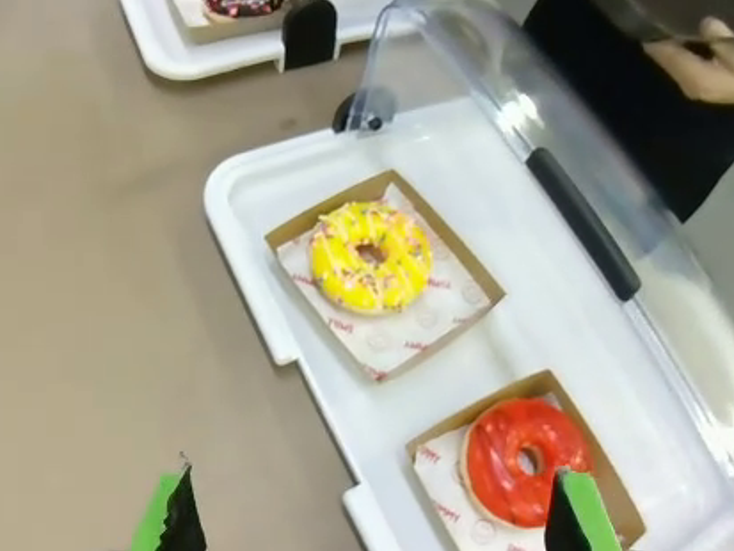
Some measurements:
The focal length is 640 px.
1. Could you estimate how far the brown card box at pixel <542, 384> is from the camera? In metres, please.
That's 0.460 metres.
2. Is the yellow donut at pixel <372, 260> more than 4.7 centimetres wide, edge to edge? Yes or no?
yes
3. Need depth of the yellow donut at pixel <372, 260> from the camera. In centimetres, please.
The yellow donut at pixel <372, 260> sits about 48.9 centimetres away.
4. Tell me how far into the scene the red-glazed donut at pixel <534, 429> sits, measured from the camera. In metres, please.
It's 0.435 metres away.
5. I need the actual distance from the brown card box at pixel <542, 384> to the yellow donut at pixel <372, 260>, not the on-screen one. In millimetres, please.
My estimate is 159 millimetres.
